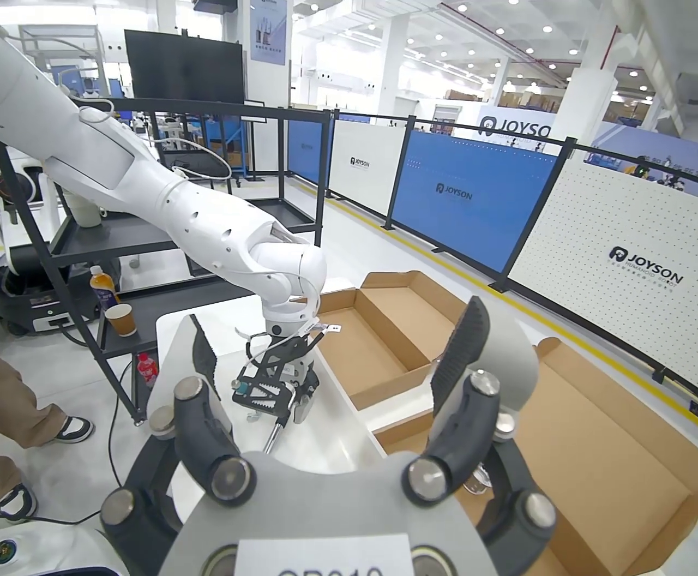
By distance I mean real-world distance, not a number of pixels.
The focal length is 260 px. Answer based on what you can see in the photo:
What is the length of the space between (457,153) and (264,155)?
2508 mm

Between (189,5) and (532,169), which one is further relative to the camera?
(189,5)

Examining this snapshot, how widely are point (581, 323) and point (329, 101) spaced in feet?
14.428

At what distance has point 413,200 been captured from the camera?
2422mm

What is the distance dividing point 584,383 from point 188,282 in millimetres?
1160

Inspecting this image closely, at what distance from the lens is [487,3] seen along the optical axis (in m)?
3.030

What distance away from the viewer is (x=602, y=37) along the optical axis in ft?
9.155

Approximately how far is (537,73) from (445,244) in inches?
170.00

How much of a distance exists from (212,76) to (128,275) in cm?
180.9

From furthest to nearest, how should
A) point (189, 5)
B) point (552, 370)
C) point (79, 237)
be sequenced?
point (189, 5)
point (79, 237)
point (552, 370)

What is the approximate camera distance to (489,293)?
1877 millimetres

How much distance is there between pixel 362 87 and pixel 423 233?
3.313m

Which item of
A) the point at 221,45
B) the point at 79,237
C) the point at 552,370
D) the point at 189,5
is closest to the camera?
the point at 552,370

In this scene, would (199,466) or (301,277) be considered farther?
(301,277)

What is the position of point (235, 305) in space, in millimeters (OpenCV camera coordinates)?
(-303, 59, 717)

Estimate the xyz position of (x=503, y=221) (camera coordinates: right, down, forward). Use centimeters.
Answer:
(110.3, -44.2, 185.5)

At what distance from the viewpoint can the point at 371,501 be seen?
5.5cm

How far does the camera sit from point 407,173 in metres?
2.413

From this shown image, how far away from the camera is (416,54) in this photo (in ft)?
13.415

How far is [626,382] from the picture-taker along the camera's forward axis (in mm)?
1338

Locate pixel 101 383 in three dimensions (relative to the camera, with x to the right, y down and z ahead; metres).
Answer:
(-0.949, 0.381, 0.975)

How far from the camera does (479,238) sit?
6.599ft

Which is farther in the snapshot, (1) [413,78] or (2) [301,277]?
(1) [413,78]
